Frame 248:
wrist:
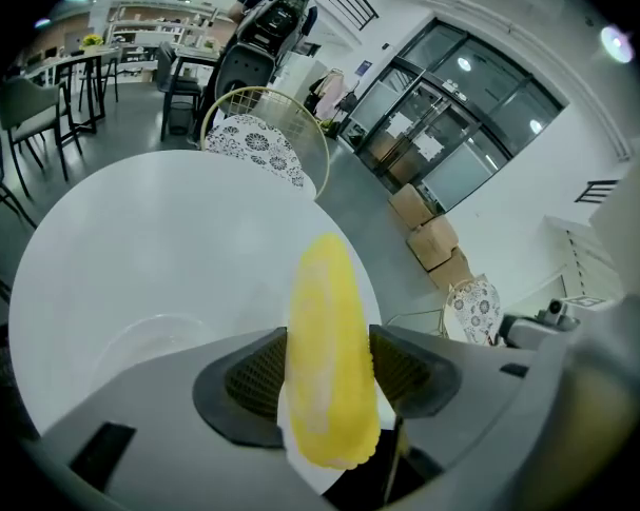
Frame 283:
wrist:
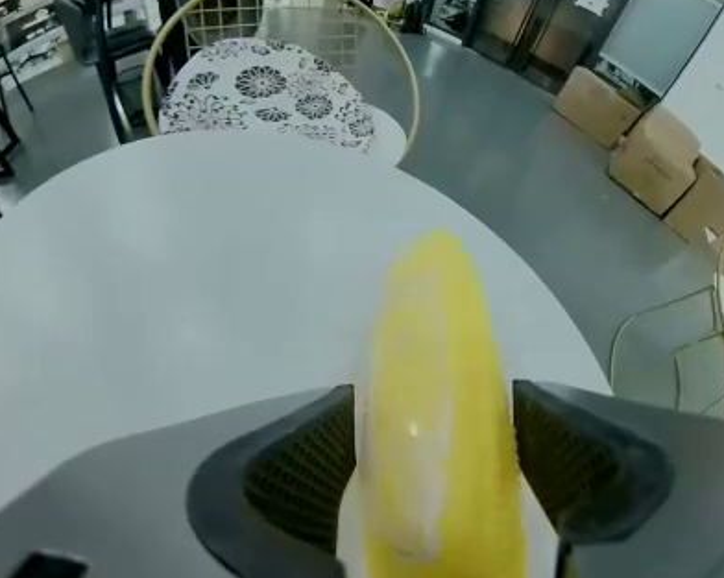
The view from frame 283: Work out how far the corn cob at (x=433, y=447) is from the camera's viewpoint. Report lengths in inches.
3.2 inches
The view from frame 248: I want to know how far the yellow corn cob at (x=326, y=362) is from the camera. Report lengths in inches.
3.1 inches
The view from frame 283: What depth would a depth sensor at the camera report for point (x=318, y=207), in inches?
6.8 inches
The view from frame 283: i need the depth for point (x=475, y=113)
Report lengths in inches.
70.9 inches
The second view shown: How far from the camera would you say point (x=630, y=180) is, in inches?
57.3 inches
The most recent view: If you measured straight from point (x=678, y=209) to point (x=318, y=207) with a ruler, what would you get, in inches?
107.9 inches
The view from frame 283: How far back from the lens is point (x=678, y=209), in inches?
49.0 inches
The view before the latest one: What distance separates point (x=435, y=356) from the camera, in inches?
1.9 inches
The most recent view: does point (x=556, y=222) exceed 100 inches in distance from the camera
no
